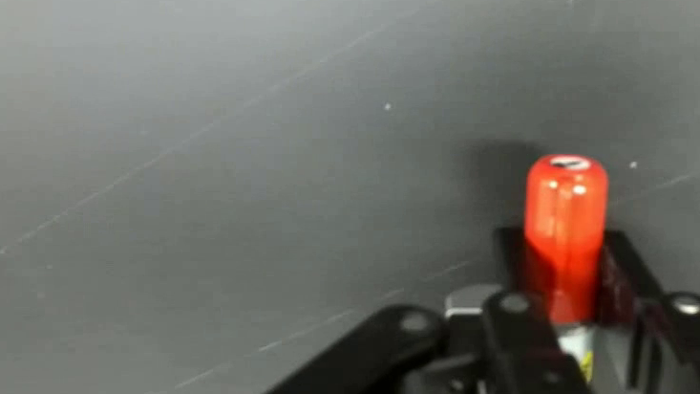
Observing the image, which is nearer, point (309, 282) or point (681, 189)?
point (681, 189)

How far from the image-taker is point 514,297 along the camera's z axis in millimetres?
127

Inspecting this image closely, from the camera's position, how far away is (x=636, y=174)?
16.9 cm

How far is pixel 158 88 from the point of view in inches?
7.32

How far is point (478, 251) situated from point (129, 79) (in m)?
0.100

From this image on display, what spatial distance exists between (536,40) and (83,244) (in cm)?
13.5

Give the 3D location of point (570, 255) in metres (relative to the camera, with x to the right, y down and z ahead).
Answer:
(0.049, 0.013, 0.151)

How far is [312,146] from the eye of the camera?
183mm

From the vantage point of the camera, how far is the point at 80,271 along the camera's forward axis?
210mm

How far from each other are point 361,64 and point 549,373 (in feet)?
0.325

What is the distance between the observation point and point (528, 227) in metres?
0.157

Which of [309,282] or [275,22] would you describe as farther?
[309,282]

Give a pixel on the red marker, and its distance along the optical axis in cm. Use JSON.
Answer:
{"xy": [565, 215], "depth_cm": 14.9}

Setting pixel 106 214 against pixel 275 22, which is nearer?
pixel 275 22

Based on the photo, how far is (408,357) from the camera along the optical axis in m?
0.112

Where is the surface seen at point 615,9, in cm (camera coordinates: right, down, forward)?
(6.2, -4.4, 15.7)

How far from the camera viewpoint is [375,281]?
0.633 feet

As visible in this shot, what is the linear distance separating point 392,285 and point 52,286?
0.323ft
